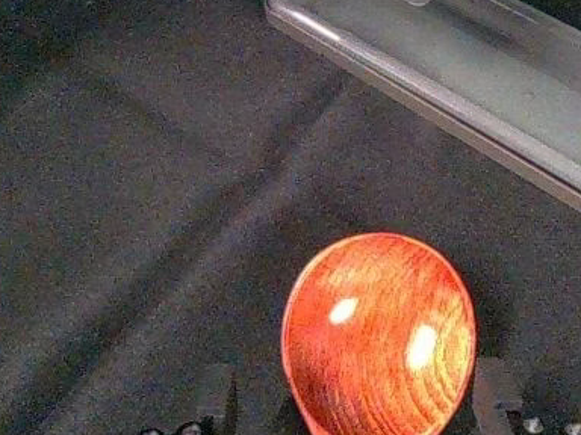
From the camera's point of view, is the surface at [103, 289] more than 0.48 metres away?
No.

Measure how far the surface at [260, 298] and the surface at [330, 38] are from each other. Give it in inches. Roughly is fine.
4 inches.

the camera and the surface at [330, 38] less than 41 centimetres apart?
Yes.

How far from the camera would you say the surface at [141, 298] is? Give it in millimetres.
229 millimetres.

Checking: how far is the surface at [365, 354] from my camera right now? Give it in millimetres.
199 millimetres.

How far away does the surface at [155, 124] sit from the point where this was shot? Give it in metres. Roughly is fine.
0.26 metres.

